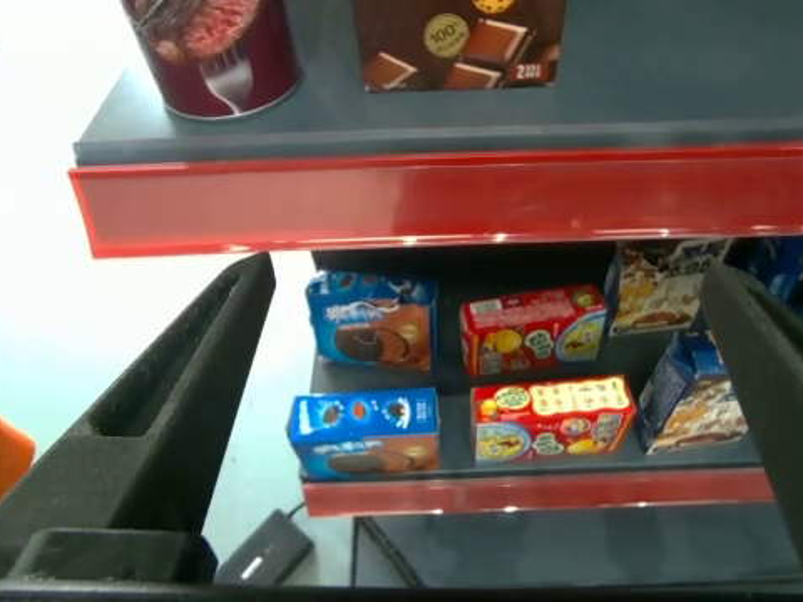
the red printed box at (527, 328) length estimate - 15 cm
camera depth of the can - 23 cm
